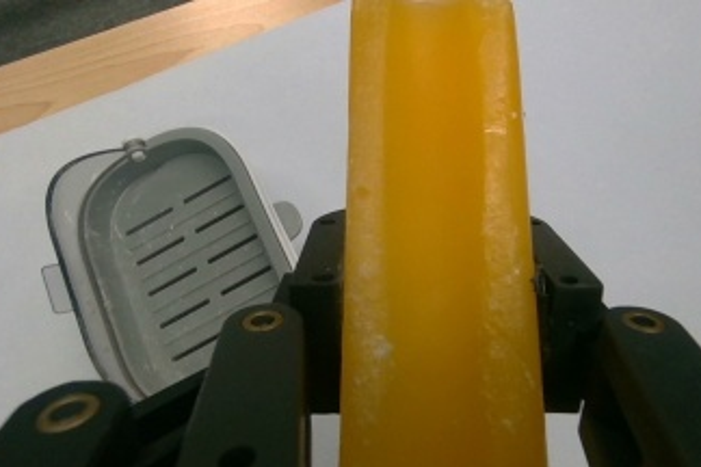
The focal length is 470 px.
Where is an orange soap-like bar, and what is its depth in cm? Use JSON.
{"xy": [442, 459], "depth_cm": 7.1}
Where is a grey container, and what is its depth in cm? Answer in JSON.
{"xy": [174, 249], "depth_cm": 21.5}
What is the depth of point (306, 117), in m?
0.278
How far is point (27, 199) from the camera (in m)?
0.243
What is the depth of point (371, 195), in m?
0.082
